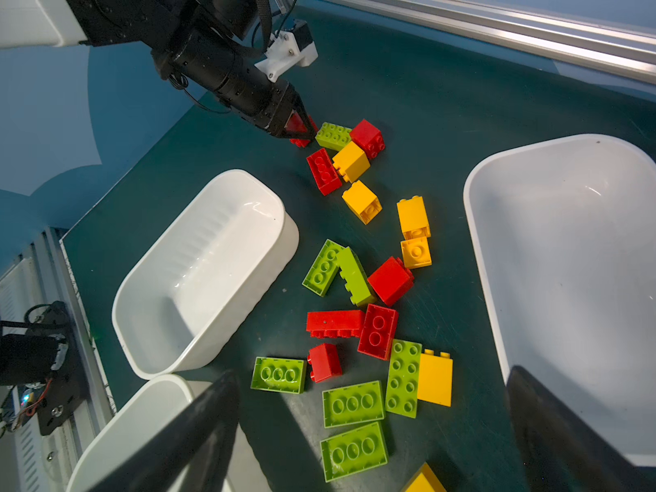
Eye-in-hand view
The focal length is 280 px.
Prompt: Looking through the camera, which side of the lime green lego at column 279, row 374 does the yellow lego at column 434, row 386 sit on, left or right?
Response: Right

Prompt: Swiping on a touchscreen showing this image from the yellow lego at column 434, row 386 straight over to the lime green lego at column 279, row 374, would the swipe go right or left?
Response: Left

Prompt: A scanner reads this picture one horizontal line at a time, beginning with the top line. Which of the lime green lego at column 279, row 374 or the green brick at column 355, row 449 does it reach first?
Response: The lime green lego

